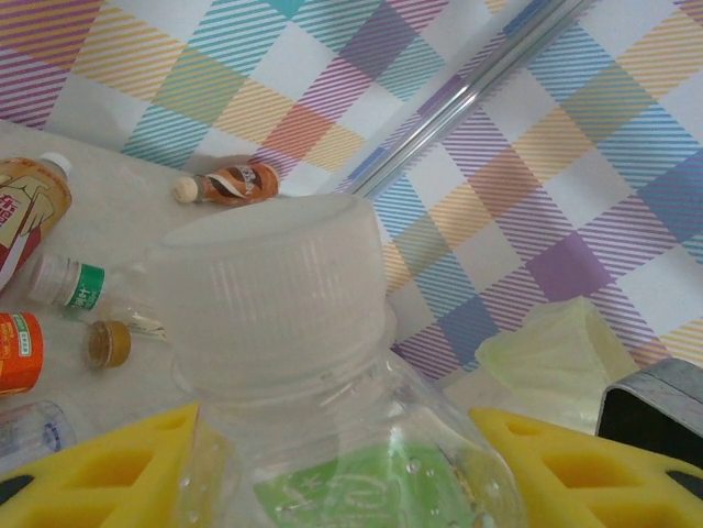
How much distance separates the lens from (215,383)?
0.266 ft

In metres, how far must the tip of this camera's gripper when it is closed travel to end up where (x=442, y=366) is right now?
0.678

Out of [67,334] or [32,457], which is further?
[67,334]

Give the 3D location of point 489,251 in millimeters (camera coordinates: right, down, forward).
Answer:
(235, -23, 704)

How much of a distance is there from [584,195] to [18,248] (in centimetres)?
67.2

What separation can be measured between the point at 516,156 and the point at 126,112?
565mm

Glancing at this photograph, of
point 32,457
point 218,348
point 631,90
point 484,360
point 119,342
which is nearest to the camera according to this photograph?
point 218,348

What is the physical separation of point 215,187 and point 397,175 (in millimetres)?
363

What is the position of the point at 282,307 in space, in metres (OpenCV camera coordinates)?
(-0.011, 0.008, 0.078)

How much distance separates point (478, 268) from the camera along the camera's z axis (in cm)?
71.2

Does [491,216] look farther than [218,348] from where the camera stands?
Yes

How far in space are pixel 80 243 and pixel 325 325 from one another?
43.9cm

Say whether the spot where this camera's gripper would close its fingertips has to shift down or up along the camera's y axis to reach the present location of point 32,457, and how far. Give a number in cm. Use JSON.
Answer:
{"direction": "down", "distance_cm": 8.9}

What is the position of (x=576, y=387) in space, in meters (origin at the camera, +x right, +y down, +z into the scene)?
(0.198, 0.105, 0.367)

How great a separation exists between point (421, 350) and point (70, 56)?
2.106 feet

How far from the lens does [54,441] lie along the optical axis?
29.0cm

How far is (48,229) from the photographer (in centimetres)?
36.6

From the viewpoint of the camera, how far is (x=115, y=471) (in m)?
0.070

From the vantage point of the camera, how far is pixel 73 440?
0.304m

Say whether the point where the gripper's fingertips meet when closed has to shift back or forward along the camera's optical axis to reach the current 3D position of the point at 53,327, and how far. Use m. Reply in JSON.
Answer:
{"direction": "forward", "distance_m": 0.272}

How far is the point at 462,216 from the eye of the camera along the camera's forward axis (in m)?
0.736

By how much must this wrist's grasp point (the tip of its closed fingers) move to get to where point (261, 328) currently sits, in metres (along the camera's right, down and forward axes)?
(-0.016, -0.024, -0.015)

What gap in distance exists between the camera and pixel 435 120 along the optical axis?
2.464ft

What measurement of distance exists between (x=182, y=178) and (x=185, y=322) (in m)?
0.532

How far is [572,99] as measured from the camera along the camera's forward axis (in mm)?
642

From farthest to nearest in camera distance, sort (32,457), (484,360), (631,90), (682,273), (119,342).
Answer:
(631,90) → (682,273) → (484,360) → (119,342) → (32,457)

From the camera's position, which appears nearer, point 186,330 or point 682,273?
point 186,330
